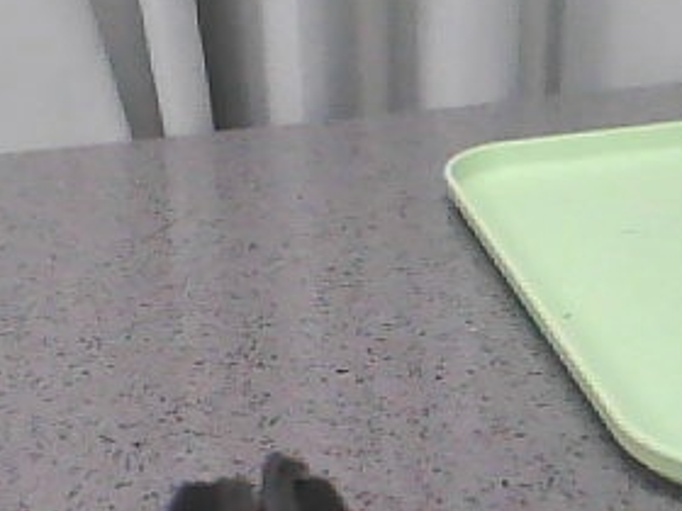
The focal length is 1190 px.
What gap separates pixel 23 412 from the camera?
1.213 ft

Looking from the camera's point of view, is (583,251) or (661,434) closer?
(661,434)

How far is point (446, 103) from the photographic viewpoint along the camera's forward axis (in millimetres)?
649

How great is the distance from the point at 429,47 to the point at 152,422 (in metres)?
0.338

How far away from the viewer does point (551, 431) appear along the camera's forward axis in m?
0.346

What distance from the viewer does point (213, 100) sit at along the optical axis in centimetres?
64.4

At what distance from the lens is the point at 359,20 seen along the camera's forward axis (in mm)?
643

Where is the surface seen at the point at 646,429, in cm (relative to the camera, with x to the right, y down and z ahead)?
(8.5, 4.9, 34.2)

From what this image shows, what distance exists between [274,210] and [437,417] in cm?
18.7

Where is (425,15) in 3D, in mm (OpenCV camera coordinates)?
(43, -125, 634)

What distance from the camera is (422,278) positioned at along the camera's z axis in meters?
0.448

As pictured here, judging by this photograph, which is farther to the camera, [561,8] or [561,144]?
[561,8]

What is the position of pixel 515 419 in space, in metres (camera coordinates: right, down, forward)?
(0.051, 0.048, 0.354)

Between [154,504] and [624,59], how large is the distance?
0.434m

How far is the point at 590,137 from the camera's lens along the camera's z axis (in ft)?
1.796

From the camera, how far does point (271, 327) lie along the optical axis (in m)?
0.417

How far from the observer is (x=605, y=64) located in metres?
0.664

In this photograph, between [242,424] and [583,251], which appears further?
[583,251]

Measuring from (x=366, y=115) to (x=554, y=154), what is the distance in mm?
146

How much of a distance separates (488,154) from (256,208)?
10.5cm

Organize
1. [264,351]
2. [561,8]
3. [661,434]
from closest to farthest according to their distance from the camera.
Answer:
1. [661,434]
2. [264,351]
3. [561,8]

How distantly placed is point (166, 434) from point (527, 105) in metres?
0.354

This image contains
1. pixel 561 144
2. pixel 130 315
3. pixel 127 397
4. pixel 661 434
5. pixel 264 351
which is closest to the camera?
pixel 661 434
